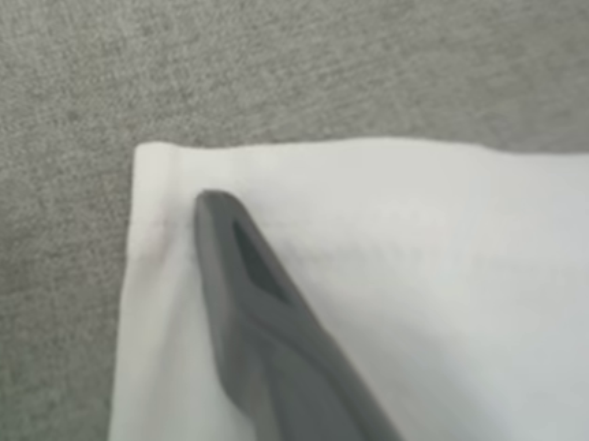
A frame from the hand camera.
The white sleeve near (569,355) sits 10cm from the camera.
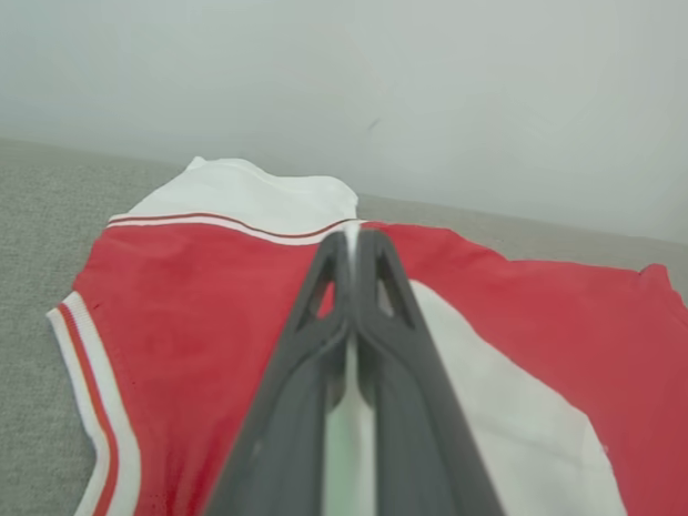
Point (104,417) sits 20cm from the camera.
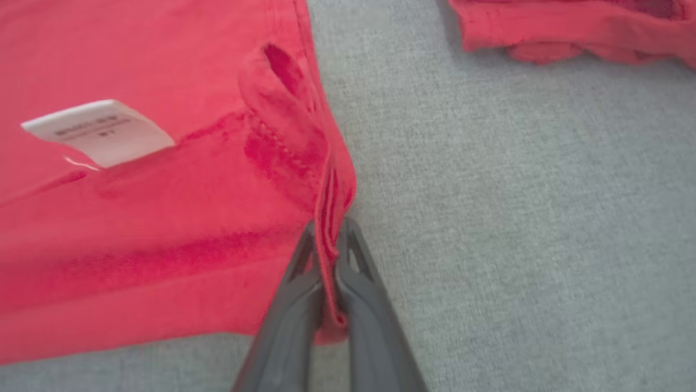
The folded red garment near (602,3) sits 15cm from the camera.
